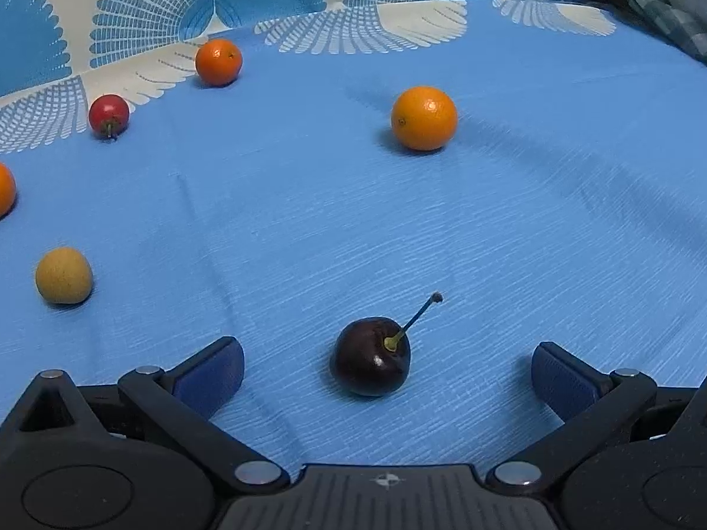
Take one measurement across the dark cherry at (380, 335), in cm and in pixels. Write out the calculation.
Real size ≈ 2.0 cm
Edge pixels: (351, 322), (410, 349)
Size in the image = √((410 - 351)² + (349 - 322)²) = 65 px
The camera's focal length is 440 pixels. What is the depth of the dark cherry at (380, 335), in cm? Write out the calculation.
Depth = focal length · real size / size in the image = 440 · 2.0 / 65 = 13.5 cm
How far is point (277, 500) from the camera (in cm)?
5.1
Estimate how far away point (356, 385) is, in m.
0.13
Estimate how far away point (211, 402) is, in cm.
10.7
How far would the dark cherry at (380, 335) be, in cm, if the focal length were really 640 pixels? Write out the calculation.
Depth = focal length · real size / size in the image = 640 · 2.0 / 65 = 19.7 cm
